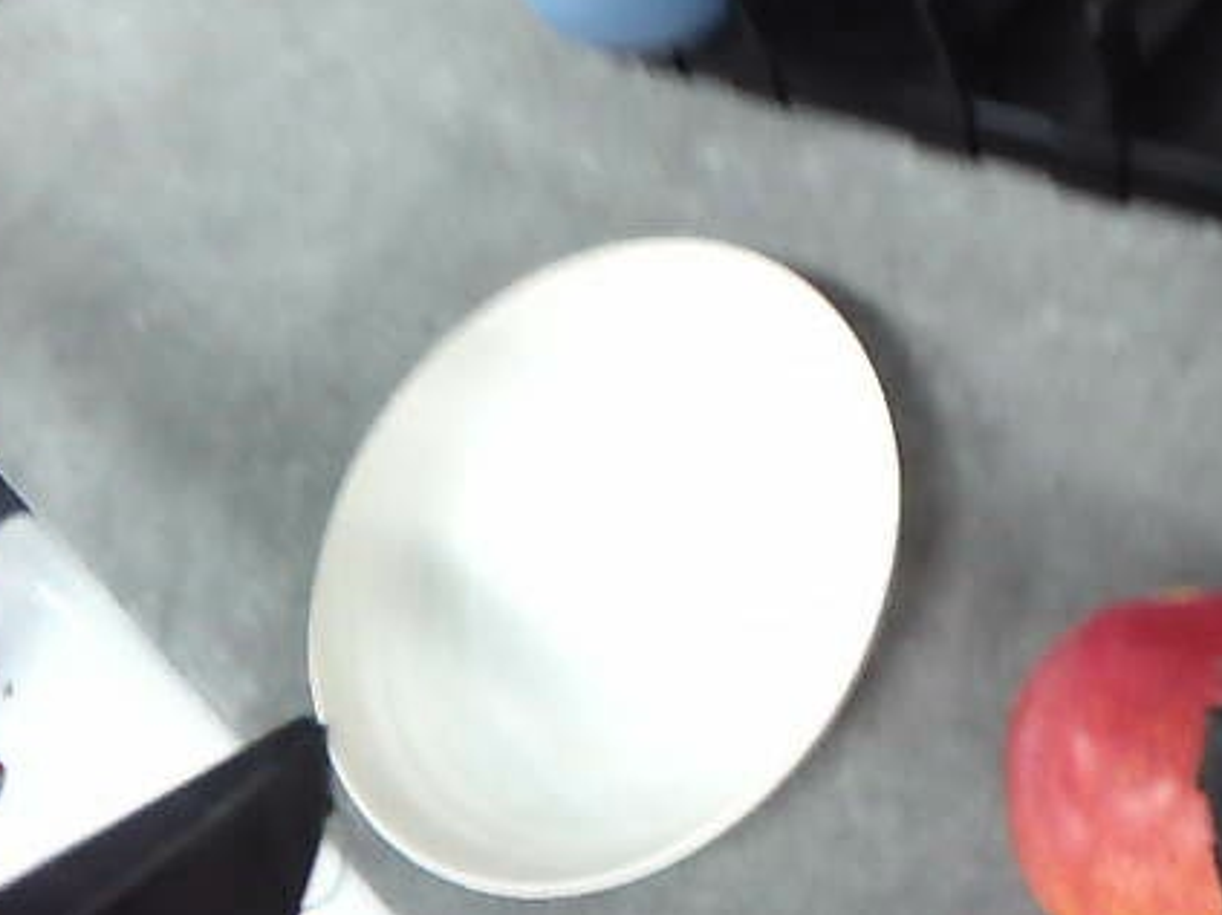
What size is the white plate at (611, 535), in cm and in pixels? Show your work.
True size ~ 19.8 cm
Opposite edges: (413, 855), (797, 279)
Size in pixels = sqrt((797 - 413)**2 + (855 - 279)**2) = 692 px
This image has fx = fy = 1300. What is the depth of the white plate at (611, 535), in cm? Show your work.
Distance = focal length * true size / size in pixels = 1300 * 19.8 / 692 = 37.2 cm
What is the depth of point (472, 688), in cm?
40.3
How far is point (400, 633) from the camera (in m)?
0.417
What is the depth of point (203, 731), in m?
0.458
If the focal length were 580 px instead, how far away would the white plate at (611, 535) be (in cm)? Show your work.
Distance = focal length * true size / size in pixels = 580 * 19.8 / 692 = 16.6 cm
